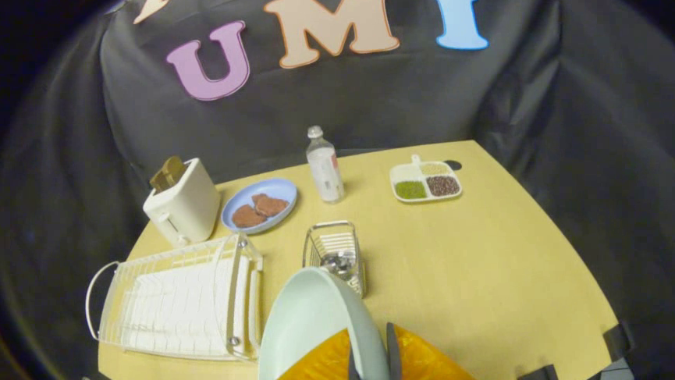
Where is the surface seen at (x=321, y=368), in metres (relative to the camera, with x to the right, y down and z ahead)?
(-0.011, 0.086, 0.084)

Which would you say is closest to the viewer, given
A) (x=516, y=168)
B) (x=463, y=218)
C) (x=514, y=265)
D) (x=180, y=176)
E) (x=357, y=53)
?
(x=514, y=265)

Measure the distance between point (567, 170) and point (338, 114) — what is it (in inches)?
30.32

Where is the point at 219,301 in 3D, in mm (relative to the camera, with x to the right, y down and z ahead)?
(-226, 219, 391)

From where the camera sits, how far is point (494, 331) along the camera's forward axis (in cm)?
25.7

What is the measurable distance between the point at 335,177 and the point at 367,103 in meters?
0.348

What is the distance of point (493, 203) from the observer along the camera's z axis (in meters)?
0.482

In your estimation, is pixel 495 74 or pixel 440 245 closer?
pixel 440 245

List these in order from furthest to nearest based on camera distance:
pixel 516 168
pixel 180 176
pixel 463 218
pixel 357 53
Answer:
pixel 516 168 > pixel 357 53 > pixel 180 176 > pixel 463 218

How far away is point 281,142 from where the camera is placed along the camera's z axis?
0.848 m

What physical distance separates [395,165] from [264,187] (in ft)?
1.164

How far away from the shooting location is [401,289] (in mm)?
362

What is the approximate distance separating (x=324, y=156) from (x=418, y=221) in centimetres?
24.2

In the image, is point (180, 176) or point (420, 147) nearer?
point (180, 176)

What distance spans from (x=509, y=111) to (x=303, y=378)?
2.946ft

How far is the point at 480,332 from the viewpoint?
0.862ft

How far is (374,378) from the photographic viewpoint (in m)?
0.077

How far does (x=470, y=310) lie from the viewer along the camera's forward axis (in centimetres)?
29.9

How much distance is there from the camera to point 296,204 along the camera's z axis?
0.608 meters

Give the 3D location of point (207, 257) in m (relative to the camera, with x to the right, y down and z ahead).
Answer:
(-0.294, 0.157, 0.499)

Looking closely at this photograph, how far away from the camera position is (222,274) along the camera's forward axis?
443 millimetres

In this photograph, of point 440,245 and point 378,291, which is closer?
point 378,291

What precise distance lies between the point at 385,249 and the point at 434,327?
0.603 ft
